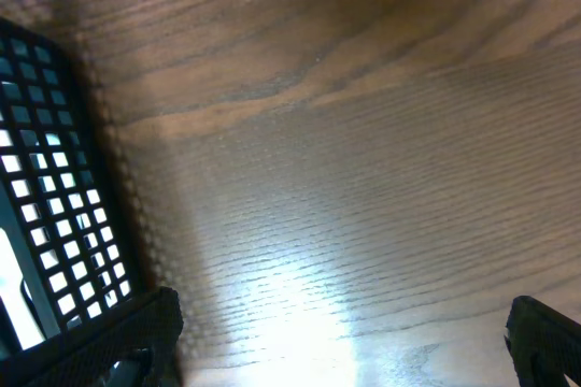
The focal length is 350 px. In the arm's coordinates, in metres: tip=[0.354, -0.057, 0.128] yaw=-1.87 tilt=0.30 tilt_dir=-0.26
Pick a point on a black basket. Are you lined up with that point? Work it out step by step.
Black basket: pixel (62, 225)
Spot straight below the gripper: (344, 216)
Error right in the image ~ -0.150 m
Error up in the image ~ 0.005 m, after correcting for the viewing angle (in raw pixels, the point is below the landing spot)
Image right, in the arm's axes = (cos(yaw), sin(yaw)) = (cos(-1.87), sin(-1.87)) = (-0.295, -0.956)
Image up, in the arm's axes = (-sin(yaw), cos(yaw)) = (0.956, -0.295)
Move = error right * image right + error up * image up = -0.150 * (-0.295, -0.956) + 0.005 * (0.956, -0.295) = (0.049, 0.142) m
Target = tip + move = (0.354, -0.057) + (0.049, 0.142) = (0.403, 0.085) m
Length of the move = sqrt(0.049**2 + 0.142**2) = 0.150 m
Lined up (within 0.02 m)? 0.150 >= 0.02, so no
